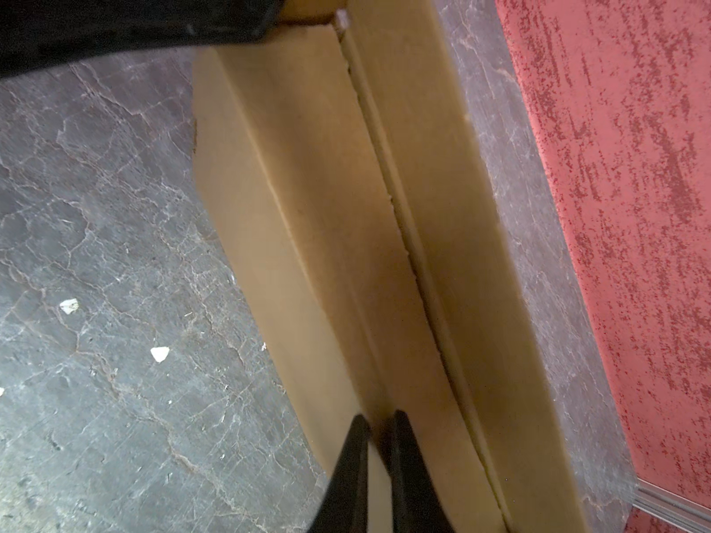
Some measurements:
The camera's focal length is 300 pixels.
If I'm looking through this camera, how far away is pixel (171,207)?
8 inches.
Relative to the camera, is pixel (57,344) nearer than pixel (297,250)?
Nope.
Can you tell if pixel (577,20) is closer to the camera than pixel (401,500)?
Nope.
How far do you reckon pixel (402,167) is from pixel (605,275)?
20 inches.
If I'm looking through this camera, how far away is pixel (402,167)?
4 inches.
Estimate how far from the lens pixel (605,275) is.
17 inches.
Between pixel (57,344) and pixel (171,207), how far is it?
3 inches.
